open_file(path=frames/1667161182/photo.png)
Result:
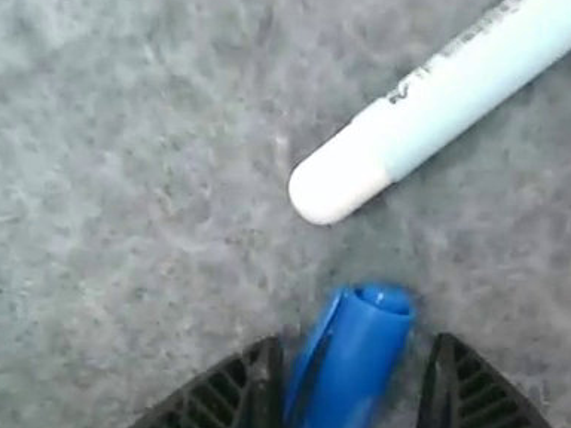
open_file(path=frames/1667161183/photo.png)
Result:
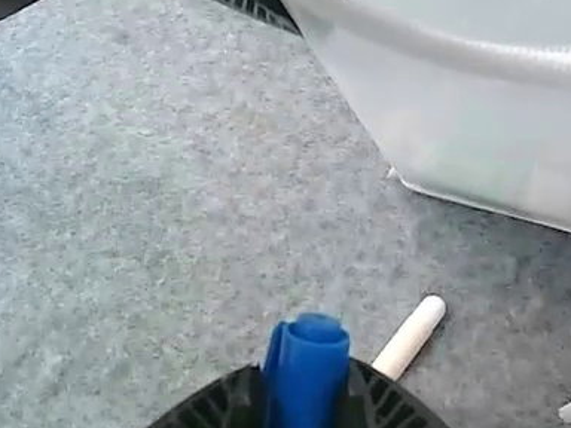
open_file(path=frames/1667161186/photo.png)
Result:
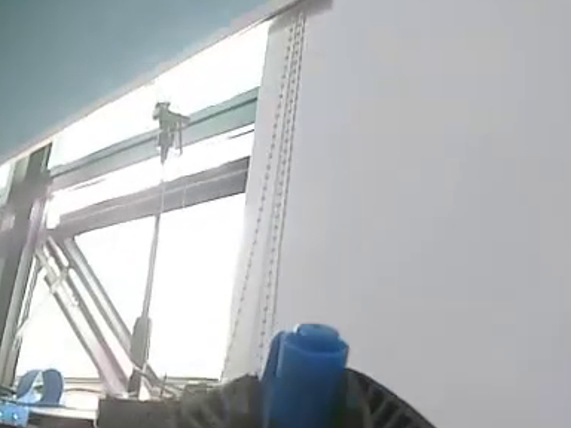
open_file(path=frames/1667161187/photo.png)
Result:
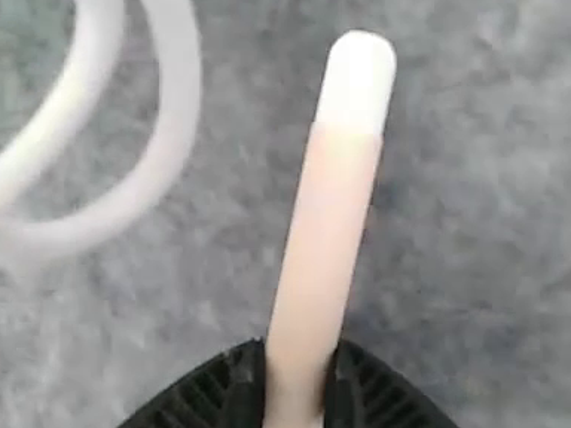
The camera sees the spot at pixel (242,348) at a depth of 4.9 inches.
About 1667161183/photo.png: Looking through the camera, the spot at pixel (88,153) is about 17.0 inches away.
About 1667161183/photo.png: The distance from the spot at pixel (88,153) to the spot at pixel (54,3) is 7.8 inches.
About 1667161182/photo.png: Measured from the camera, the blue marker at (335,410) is 5.0 inches away.
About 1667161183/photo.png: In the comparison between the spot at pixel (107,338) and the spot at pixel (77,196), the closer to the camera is the spot at pixel (107,338).
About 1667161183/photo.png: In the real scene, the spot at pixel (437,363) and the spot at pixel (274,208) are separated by 5.1 inches, point to point.
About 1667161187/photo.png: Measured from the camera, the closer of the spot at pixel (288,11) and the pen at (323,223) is the pen at (323,223).
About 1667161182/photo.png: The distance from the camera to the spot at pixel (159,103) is 5.0 inches.
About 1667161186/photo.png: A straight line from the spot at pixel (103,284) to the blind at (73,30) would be 20.8 inches long.
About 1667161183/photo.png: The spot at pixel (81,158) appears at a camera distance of 17.0 inches.
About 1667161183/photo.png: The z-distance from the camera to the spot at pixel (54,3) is 22.3 inches.
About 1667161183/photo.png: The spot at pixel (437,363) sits 11.2 inches from the camera.
